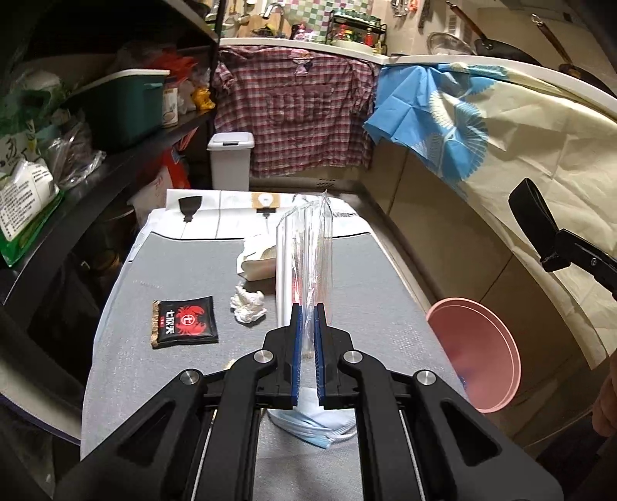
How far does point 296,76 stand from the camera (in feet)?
2.914

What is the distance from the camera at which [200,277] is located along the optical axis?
332 millimetres

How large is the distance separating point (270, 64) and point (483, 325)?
48.77 inches

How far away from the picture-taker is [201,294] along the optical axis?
30.7 centimetres

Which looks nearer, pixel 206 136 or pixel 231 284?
pixel 231 284

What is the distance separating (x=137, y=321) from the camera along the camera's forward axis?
0.240 m

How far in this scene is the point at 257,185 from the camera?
1.231 metres

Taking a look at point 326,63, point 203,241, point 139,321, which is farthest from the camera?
point 326,63

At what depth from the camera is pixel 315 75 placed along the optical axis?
900mm

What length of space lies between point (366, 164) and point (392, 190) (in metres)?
0.274

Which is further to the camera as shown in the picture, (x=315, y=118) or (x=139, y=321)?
(x=315, y=118)

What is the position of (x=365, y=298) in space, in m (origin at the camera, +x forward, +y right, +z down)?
(0.341, 0.084, 0.070)

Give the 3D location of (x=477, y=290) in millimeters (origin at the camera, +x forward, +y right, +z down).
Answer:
(539, 473, 110)

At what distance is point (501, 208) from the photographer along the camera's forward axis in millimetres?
399

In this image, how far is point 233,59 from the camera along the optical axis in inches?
30.30

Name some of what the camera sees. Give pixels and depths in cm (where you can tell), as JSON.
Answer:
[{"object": "plaid shirt", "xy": [301, 115], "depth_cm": 102.0}, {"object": "grey table", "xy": [127, 346], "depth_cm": 21.1}, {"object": "clear plastic wrapper", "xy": [304, 246]}, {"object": "blue face mask", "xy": [312, 424], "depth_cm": 18.1}, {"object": "pink basin", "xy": [477, 355], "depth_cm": 40.6}, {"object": "black crab sachet", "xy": [185, 321], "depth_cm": 26.2}]

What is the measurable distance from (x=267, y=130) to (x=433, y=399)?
1187 millimetres

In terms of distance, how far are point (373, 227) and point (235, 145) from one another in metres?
0.739
